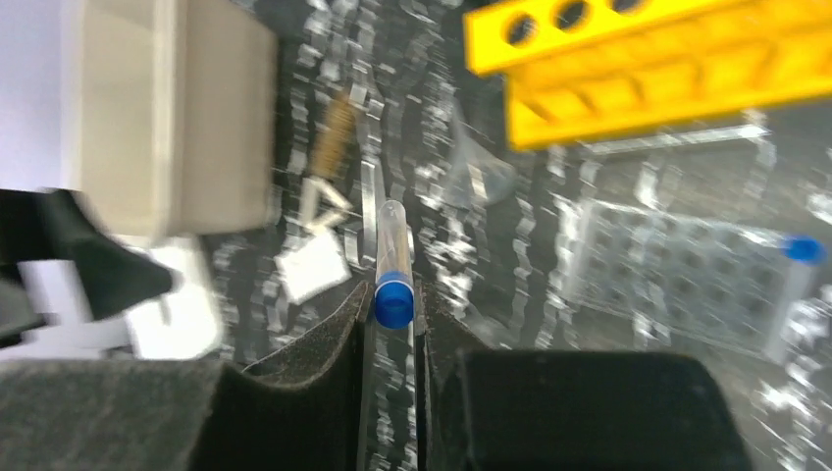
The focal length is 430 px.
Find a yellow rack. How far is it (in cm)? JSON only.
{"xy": [622, 66], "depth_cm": 25.7}
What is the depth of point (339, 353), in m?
0.082
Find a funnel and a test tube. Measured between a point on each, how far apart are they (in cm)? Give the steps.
Funnel: at (478, 181), depth ≈ 40.3 cm
Test tube: at (393, 277), depth ≈ 13.8 cm
Offset in the image plane ≈ 9.4 cm
Depth offset = 40.3 - 13.8 = 26.5 cm
Straight-line distance = sqrt(offset in the image plane^2 + depth offset^2) = sqrt(9.4^2 + 26.5^2) = 28.1 cm
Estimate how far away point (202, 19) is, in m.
0.393
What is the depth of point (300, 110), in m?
0.494
